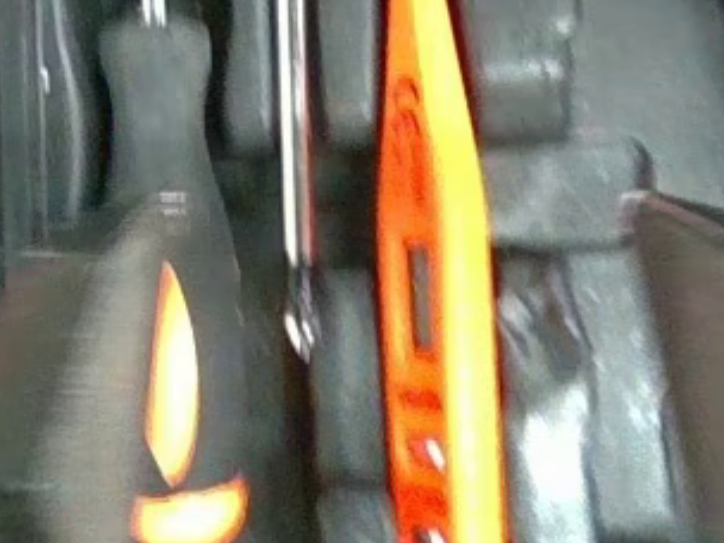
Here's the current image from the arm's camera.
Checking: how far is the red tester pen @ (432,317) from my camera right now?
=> 14.1 cm
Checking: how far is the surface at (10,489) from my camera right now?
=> 7.1 cm
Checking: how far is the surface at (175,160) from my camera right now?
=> 14.3 cm
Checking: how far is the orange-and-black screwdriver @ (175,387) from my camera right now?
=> 13.9 cm
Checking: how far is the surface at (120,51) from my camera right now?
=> 14.3 cm
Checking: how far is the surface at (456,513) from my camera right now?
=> 13.9 cm
